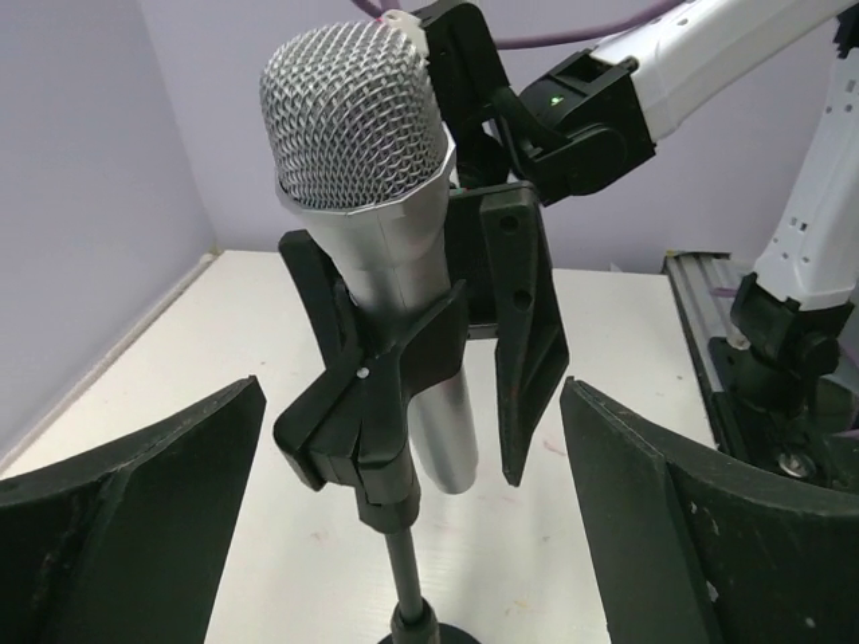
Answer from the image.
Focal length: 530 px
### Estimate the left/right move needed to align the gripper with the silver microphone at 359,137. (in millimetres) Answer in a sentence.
In the left-right direction, the silver microphone at 359,137 is displaced from the claw by 11 millimetres to the left.

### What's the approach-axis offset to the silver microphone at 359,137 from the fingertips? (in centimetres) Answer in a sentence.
Moving straight along its axis, the tool tip reaches the level of the silver microphone at 359,137 after 3.4 centimetres.

